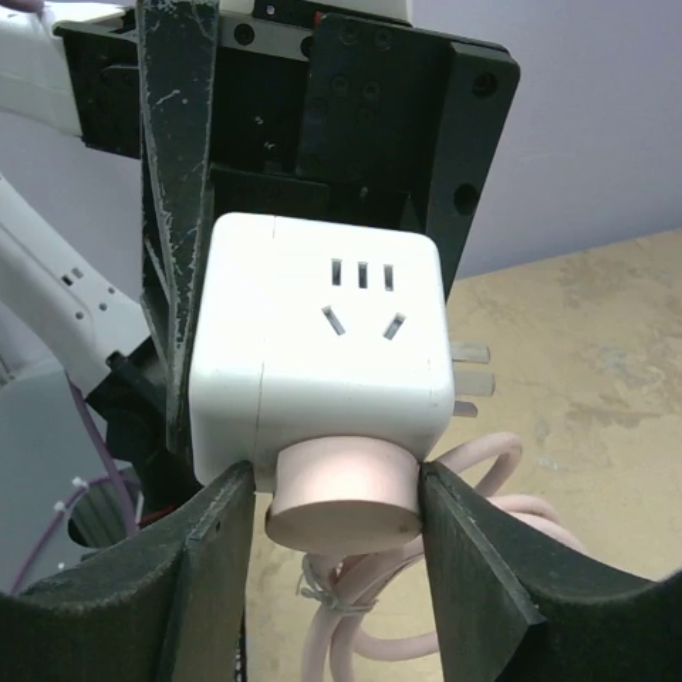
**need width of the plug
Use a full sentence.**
The real width of the plug is roughly 5.5cm.

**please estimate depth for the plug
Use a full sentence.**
The plug lies at roughly 12.8cm from the camera.

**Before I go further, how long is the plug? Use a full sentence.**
The longest measurement of the plug is around 7.8cm.

